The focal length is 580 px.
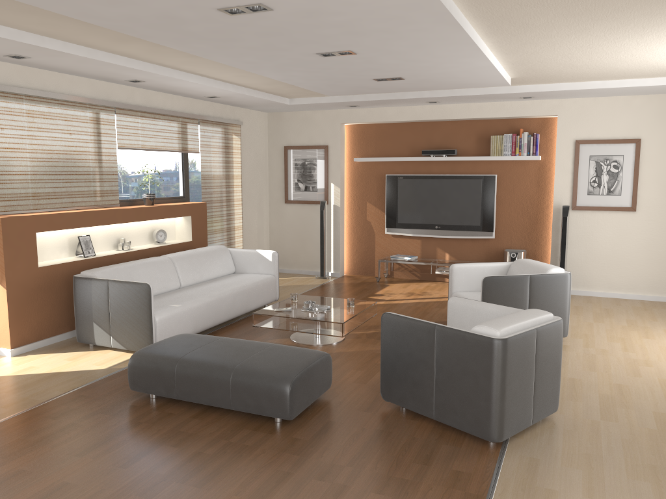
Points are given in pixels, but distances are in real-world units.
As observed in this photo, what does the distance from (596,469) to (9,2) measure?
14.1ft

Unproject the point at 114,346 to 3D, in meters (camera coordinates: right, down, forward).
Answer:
(-1.91, 0.85, 5.06)

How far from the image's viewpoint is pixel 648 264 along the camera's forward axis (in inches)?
282

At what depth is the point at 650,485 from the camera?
2924mm

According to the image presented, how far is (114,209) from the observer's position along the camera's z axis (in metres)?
6.01

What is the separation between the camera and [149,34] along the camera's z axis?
3920mm

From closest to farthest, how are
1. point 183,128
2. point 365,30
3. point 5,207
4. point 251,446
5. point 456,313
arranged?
point 251,446, point 365,30, point 456,313, point 5,207, point 183,128

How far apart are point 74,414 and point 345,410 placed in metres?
1.78

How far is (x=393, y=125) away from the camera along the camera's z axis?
8.47 meters

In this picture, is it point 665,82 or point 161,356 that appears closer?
point 161,356

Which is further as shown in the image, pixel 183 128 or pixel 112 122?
pixel 183 128

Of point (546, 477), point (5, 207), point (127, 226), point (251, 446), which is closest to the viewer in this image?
point (546, 477)

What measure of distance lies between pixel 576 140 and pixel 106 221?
5.67 meters

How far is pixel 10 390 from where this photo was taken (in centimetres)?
420

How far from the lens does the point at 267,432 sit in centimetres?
352

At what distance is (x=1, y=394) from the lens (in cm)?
413

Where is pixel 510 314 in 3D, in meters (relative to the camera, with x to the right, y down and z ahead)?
(1.10, 0.40, 3.56)

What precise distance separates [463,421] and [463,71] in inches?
131

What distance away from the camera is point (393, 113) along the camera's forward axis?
26.9ft

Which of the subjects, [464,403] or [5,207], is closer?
[464,403]

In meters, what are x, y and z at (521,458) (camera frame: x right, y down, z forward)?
(1.05, 1.16, 3.20)

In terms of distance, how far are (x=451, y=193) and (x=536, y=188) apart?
1130mm

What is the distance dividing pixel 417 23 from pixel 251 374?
2.45m
